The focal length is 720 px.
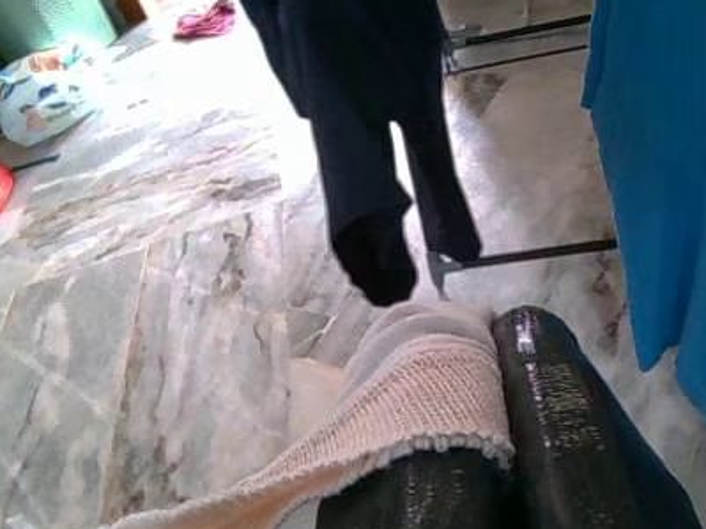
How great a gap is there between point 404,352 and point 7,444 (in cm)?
138.4

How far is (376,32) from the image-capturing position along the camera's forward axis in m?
0.532

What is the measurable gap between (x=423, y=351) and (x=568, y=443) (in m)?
0.023

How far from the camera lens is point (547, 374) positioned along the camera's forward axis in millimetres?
72

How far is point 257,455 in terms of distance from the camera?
110.6cm

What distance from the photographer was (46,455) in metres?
1.239

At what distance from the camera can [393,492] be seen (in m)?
0.059

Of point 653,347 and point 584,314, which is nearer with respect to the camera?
point 653,347

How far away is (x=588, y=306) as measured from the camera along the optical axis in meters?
1.105

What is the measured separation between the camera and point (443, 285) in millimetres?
1238

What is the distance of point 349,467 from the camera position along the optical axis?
63 mm

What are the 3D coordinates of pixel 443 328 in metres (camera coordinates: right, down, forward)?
(0.011, 0.008, 0.088)

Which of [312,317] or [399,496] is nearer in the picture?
[399,496]

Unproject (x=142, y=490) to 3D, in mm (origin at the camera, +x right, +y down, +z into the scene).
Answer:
(-326, 355, 1125)

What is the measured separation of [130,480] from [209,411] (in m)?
0.160

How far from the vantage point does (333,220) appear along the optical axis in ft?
1.670

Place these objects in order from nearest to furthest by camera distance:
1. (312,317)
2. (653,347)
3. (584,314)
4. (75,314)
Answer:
(653,347) < (584,314) < (312,317) < (75,314)

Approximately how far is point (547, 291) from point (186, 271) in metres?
0.736

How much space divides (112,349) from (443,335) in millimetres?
1386

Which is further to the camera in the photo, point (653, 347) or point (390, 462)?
point (653, 347)

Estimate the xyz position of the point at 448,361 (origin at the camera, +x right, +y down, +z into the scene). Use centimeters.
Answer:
(1.0, 1.1, 7.6)

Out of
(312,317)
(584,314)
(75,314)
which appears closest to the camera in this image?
(584,314)

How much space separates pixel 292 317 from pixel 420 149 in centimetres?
71.4
